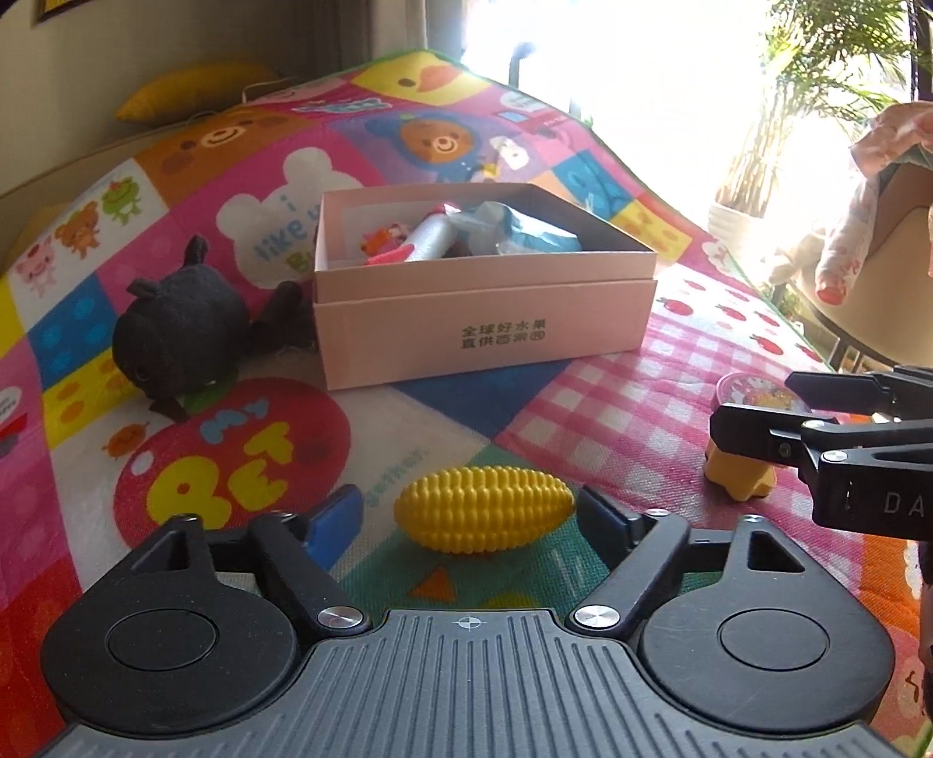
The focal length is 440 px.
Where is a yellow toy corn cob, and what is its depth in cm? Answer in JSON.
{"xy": [484, 515], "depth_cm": 13.2}
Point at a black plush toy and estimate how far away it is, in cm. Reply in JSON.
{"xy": [181, 339], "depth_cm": 19.6}
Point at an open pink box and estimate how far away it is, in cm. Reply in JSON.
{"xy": [484, 327], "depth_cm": 23.2}
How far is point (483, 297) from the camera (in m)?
0.221
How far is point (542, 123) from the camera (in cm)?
52.5
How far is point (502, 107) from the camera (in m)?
0.541
